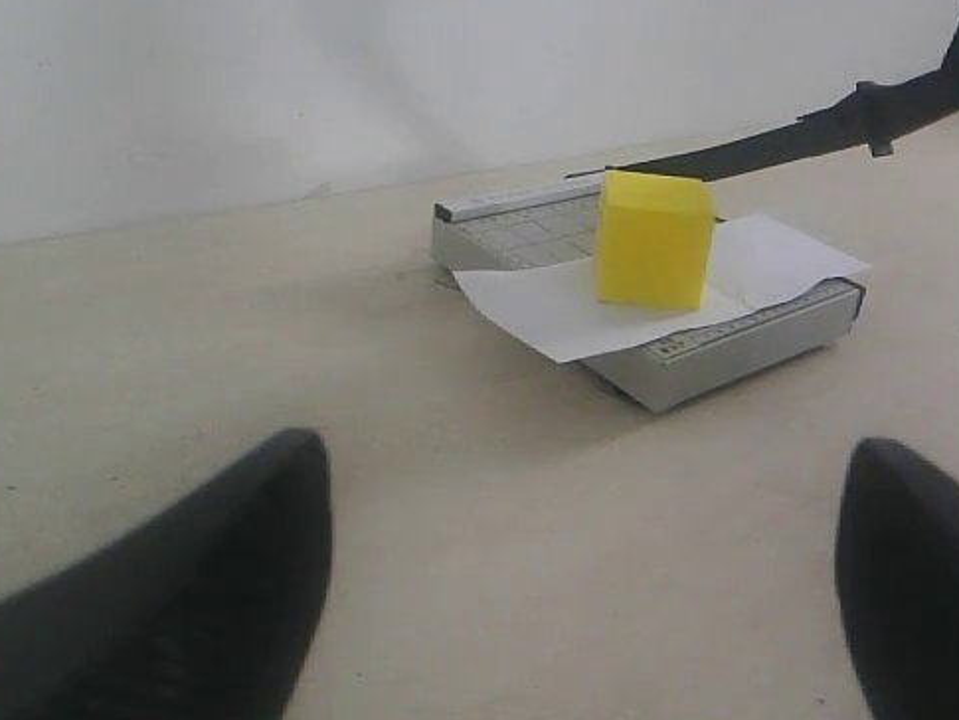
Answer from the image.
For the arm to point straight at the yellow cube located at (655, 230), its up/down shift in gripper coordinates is 8.9 centimeters down.
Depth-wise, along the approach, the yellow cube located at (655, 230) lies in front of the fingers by 40.6 centimeters.
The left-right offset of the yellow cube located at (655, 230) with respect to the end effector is 4.2 centimeters right.
